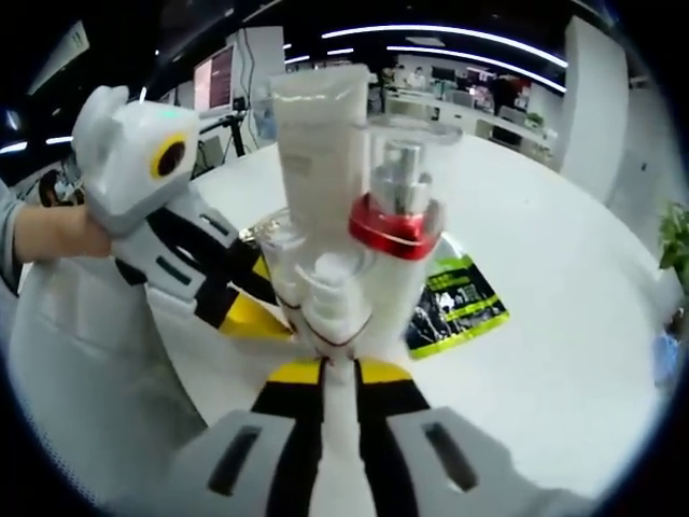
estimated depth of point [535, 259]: 23.7 cm
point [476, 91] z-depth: 279.7 cm
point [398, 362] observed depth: 16.5 cm
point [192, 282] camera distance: 10.9 cm
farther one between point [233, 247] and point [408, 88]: Point [408, 88]
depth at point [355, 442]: 12.0 cm
